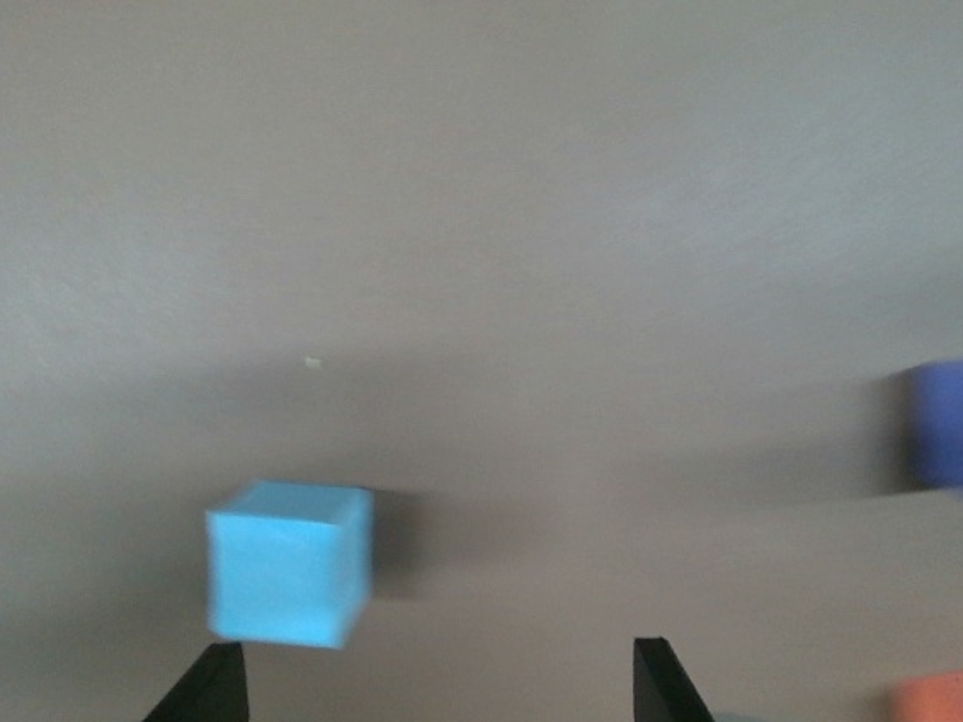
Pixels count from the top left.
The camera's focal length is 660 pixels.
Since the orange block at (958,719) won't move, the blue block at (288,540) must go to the right in the image to meet it.
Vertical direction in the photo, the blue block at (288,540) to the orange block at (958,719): down.
